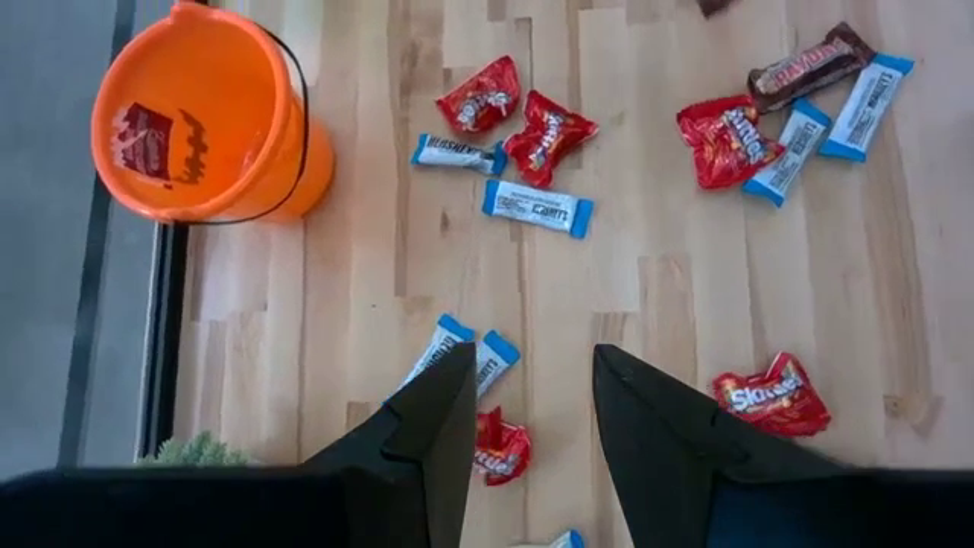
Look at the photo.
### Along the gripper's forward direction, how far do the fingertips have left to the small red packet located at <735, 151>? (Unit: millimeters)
approx. 315 mm

